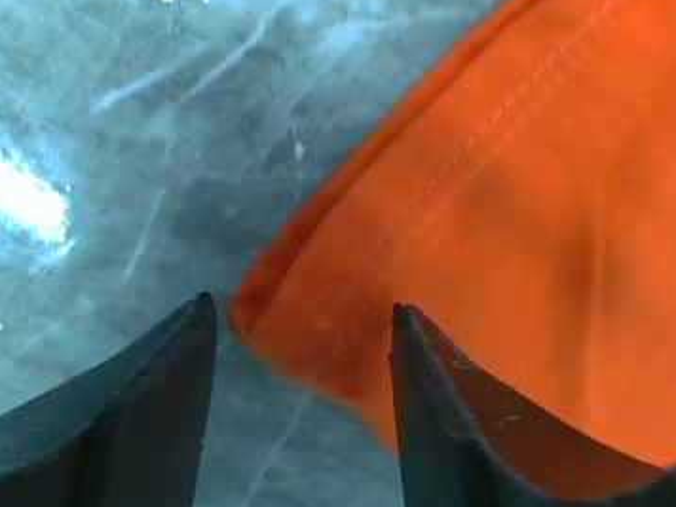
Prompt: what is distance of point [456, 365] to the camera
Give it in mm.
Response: 109

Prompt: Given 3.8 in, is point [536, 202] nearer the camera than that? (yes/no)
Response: no

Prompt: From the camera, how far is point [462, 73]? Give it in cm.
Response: 14.8

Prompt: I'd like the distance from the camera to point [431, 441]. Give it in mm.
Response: 94

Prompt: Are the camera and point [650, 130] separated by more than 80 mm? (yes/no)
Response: yes

